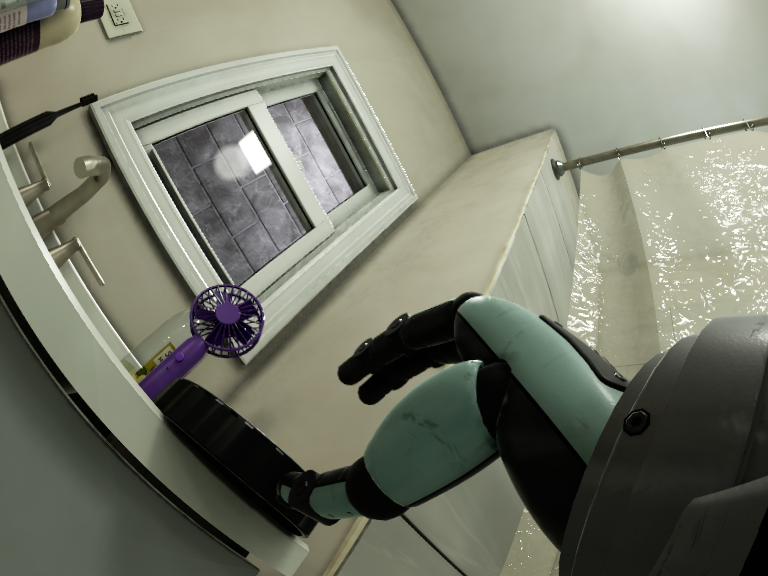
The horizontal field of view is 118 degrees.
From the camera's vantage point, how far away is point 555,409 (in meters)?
0.058

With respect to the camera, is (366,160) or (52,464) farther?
(366,160)

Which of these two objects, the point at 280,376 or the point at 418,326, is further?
the point at 280,376

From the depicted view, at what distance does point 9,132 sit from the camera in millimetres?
289

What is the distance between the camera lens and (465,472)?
0.242 ft

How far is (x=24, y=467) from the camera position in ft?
0.297

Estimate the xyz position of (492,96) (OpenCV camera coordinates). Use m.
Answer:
(0.466, -0.823, 1.411)

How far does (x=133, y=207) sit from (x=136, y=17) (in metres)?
0.433

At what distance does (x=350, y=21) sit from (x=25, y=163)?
3.645 ft

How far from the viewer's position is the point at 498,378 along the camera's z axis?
75mm

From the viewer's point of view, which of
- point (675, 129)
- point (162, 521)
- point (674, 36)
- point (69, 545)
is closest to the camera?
point (69, 545)

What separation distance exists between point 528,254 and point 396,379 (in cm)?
58.2

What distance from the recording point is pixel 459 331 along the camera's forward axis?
10.3cm

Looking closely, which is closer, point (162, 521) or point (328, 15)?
point (162, 521)

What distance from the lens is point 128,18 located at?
49.0 centimetres

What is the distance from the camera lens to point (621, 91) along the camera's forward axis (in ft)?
3.684

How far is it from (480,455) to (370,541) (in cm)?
26.7

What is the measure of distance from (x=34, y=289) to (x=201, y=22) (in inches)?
33.82

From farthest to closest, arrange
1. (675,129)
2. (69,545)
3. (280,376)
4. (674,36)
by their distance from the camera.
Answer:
(675,129)
(674,36)
(280,376)
(69,545)

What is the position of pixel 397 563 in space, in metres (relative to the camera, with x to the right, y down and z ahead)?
(0.013, 0.260, 0.285)

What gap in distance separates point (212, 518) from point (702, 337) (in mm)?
195

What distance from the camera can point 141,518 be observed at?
0.126 meters

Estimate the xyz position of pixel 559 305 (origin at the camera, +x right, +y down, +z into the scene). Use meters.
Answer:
(0.417, 0.042, 0.818)
